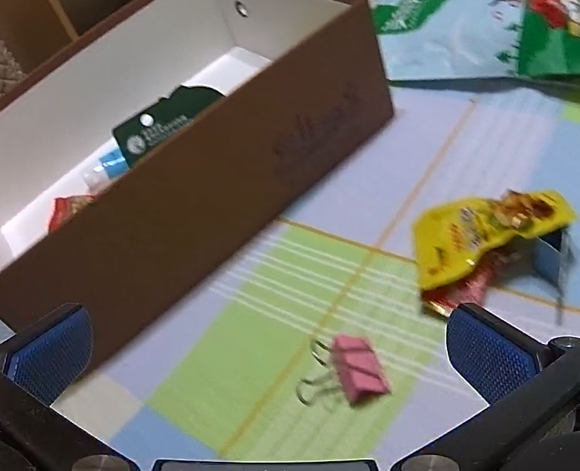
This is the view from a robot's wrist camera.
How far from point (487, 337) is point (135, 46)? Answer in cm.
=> roughly 51.2 cm
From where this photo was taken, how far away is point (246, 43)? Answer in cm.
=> roughly 59.4 cm
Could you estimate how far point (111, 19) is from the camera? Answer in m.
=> roughly 0.507 m
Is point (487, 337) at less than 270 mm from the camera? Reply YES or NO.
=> YES
